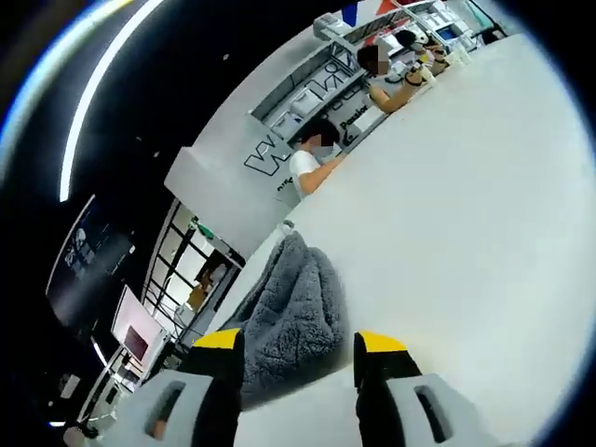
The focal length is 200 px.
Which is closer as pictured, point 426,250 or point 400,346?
point 400,346

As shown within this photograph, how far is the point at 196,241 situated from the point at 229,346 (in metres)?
4.111

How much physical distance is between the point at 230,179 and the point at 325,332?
2898mm

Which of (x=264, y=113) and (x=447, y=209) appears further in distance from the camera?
(x=264, y=113)

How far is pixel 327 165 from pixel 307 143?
379 millimetres

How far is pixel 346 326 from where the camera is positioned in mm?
149

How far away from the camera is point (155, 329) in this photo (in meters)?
0.525

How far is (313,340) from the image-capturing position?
124 mm

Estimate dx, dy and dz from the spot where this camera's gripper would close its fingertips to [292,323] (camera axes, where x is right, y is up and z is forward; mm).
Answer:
(-17, -9, 11)

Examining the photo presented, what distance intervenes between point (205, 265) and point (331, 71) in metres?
4.183

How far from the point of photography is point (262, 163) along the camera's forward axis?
103.68 inches

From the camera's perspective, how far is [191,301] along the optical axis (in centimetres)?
254.5

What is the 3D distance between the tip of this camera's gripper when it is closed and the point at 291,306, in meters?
0.032

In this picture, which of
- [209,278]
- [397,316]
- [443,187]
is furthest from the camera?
[209,278]

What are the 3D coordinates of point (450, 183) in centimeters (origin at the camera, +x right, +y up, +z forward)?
(15.1, 5.5, 14.8)

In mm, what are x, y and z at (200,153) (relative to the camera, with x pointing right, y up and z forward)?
(-1540, 1333, 2563)

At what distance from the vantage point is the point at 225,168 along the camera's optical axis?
2629 millimetres

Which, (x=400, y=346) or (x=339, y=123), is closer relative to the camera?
(x=400, y=346)

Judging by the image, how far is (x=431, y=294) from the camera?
0.102 m

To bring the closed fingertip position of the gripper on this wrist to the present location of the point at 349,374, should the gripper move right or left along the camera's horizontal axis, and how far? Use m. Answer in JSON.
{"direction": "right", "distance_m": 0.023}

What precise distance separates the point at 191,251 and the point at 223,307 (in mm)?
3591

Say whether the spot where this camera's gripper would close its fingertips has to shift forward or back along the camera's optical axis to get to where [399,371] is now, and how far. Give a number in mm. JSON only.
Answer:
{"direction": "back", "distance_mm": 75}

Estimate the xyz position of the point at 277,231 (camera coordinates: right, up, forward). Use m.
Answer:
(-0.122, 0.040, 1.048)

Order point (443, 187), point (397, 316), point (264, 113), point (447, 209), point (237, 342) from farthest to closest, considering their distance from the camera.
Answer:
point (264, 113)
point (443, 187)
point (447, 209)
point (397, 316)
point (237, 342)

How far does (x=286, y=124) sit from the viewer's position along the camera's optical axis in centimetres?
212.3

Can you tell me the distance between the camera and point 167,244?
3.723 meters

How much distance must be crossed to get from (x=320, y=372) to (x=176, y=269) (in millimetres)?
4831
